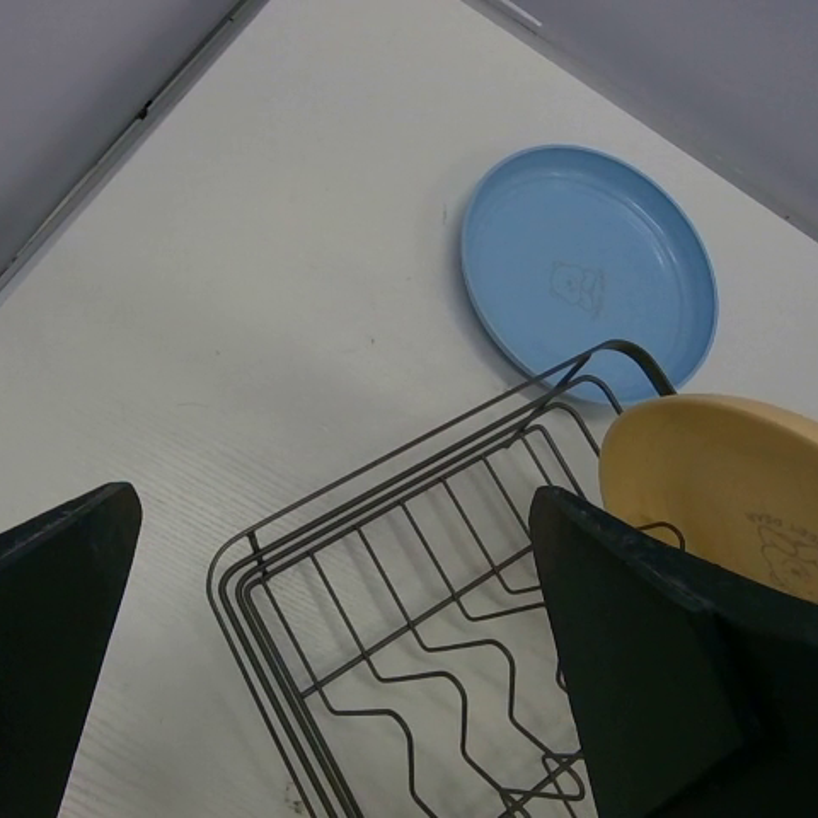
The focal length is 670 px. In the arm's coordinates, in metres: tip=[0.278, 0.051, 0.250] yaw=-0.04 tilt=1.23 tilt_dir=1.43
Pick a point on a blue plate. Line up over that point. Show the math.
Blue plate: pixel (580, 254)
Going straight down, the gripper lands at: (237, 584)
Offset right in the picture ~ 0.233 m
Offset up in the picture ~ 0.240 m
Picture right, in the arm's axes = (cos(yaw), sin(yaw)) = (cos(-0.04), sin(-0.04)) = (0.999, -0.040)
Picture up, in the arm's axes = (-sin(yaw), cos(yaw)) = (0.040, 0.999)
Move = offset right * picture right + offset up * picture up = 0.233 * (0.999, -0.040) + 0.240 * (0.040, 0.999) = (0.242, 0.230) m
New position = tip + move = (0.278, 0.051) + (0.242, 0.230) = (0.520, 0.281) m
Distance to move = sqrt(0.242**2 + 0.230**2) = 0.334 m
Lined up before the move (within 0.02 m)? 0.334 >= 0.02, so no
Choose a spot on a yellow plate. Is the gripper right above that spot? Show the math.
Yellow plate: pixel (777, 498)
Going straight down, the gripper lands at: (237, 584)
Offset right in the picture ~ 0.203 m
Offset up in the picture ~ 0.026 m
Picture right, in the arm's axes = (cos(yaw), sin(yaw)) = (cos(-0.04), sin(-0.04)) = (0.999, -0.040)
Picture up, in the arm's axes = (-sin(yaw), cos(yaw)) = (0.040, 0.999)
Move = offset right * picture right + offset up * picture up = 0.203 * (0.999, -0.040) + 0.026 * (0.040, 0.999) = (0.204, 0.018) m
New position = tip + move = (0.278, 0.051) + (0.204, 0.018) = (0.482, 0.069) m
Distance to move = sqrt(0.204**2 + 0.018**2) = 0.205 m
Lined up (within 0.02 m)? 0.205 >= 0.02, so no
